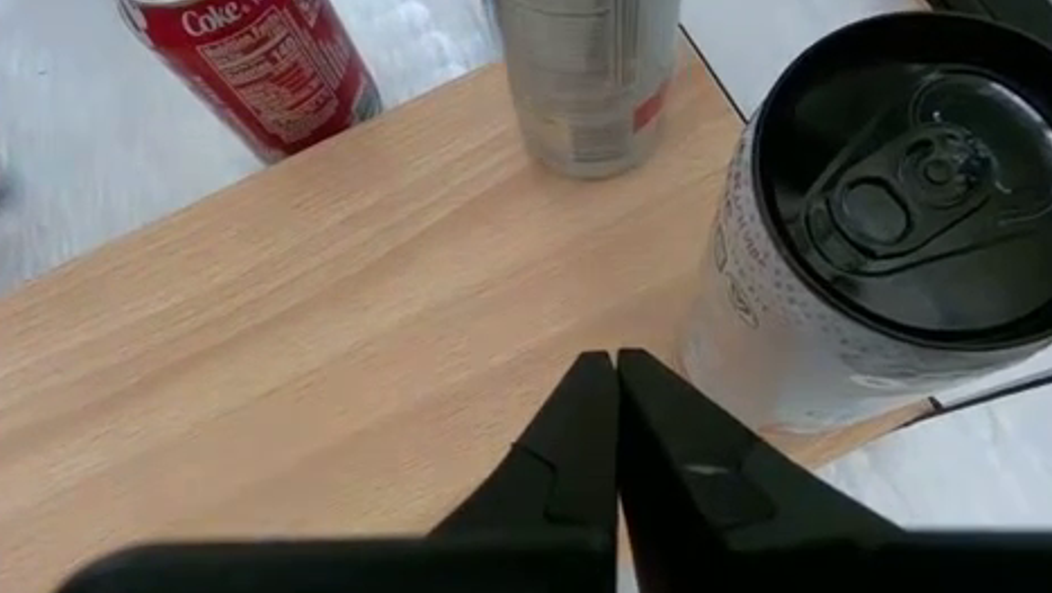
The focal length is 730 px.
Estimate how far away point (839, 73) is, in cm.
12.0
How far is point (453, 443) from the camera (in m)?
0.26
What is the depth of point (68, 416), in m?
0.27
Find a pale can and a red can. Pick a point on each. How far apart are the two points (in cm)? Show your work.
Pale can: pixel (926, 237), depth: about 11.1 cm
Red can: pixel (224, 7), depth: about 23.6 cm
Gap in the image plane: about 18.1 cm
Depth gap = 23.6 - 11.1 = 12.5 cm
Straight-line distance = sqrt(gap in the image plane^2 + depth gap^2) = sqrt(18.1^2 + 12.5^2) = 22.0 cm
